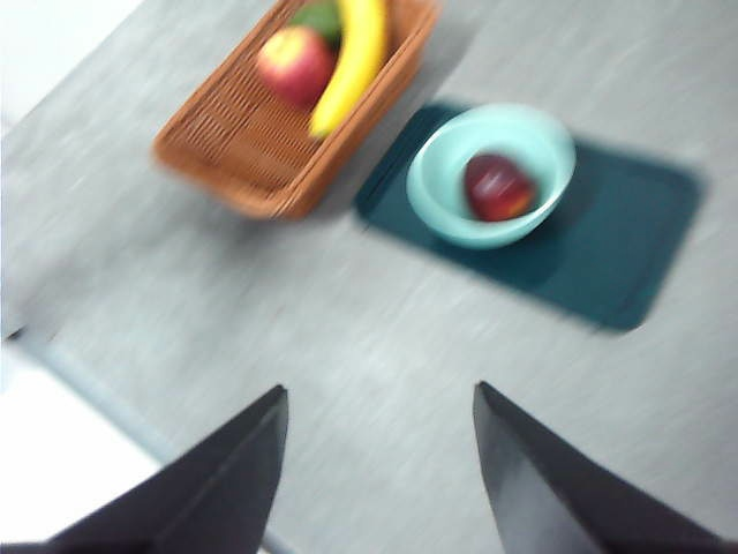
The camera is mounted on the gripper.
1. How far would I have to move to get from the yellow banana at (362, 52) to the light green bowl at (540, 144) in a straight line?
208 mm
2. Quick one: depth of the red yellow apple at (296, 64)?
519 mm
